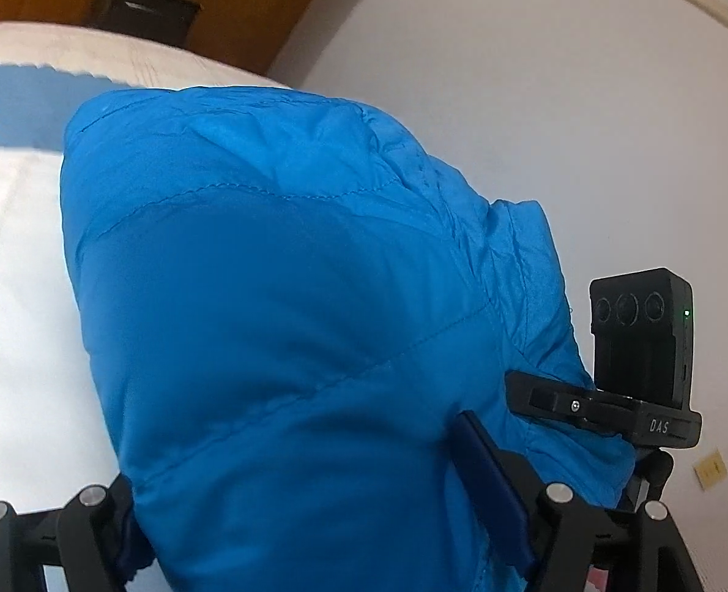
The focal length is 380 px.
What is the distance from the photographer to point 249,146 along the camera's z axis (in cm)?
15.3

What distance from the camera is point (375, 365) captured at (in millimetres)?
110

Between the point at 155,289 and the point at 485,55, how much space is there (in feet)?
4.776

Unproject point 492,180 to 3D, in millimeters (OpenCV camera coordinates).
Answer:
(417, -373, 1122)

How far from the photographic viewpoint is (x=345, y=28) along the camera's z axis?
5.721ft

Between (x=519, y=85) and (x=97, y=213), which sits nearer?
(x=97, y=213)

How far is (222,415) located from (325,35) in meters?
2.439

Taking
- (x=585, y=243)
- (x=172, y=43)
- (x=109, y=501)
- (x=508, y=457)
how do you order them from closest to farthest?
1. (x=109, y=501)
2. (x=508, y=457)
3. (x=585, y=243)
4. (x=172, y=43)

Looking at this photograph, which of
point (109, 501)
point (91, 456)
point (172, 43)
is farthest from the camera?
point (172, 43)

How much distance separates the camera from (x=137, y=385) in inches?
3.15

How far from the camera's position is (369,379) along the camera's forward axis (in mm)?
106

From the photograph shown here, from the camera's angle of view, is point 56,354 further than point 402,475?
Yes

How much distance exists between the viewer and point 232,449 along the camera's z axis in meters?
0.078

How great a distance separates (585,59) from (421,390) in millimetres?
1278

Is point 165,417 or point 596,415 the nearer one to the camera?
point 165,417

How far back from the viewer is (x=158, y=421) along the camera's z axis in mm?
76

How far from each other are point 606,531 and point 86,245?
0.175 metres

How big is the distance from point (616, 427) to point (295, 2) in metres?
2.918

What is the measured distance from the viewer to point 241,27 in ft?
6.587

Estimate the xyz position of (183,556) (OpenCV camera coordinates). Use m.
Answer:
(-0.040, 0.059, 0.063)

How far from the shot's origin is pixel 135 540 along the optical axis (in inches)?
2.33

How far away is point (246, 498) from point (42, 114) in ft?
1.619

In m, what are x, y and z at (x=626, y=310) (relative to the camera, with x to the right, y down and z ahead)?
(0.165, 0.005, 0.192)
